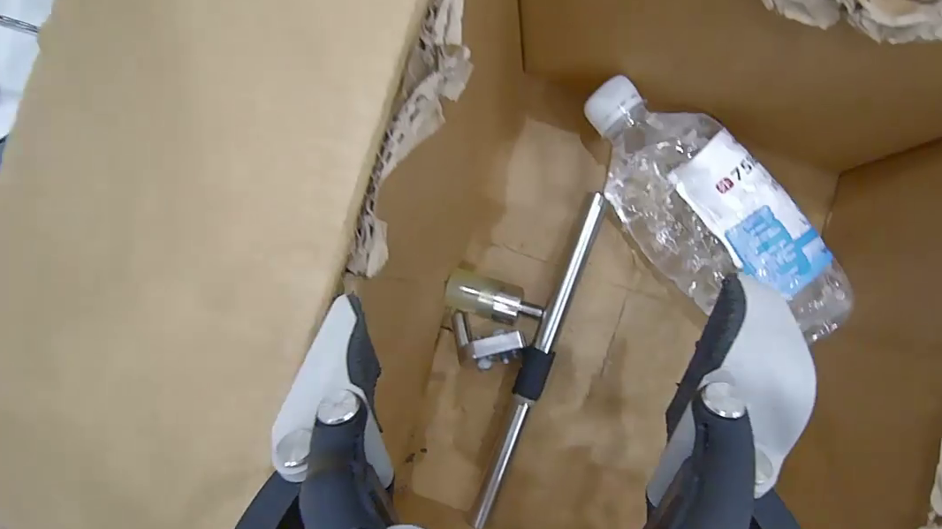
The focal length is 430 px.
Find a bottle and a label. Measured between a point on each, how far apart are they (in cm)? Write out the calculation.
Bottle: at (695, 200), depth ≈ 22.9 cm
Label: at (739, 200), depth ≈ 22.1 cm
Difference in the image plane ≈ 2.1 cm
Depth difference = 22.9 - 22.1 = 0.8 cm
Straight-line distance = √(difference in the image plane² + depth difference²) = √(2.1² + 0.8²) = 2.2 cm
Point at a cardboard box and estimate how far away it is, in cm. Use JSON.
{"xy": [231, 64], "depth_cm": 12.4}
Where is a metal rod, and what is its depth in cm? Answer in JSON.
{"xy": [593, 214], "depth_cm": 26.7}
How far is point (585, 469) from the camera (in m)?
0.277
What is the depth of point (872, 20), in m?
0.131
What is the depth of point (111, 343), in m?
0.128
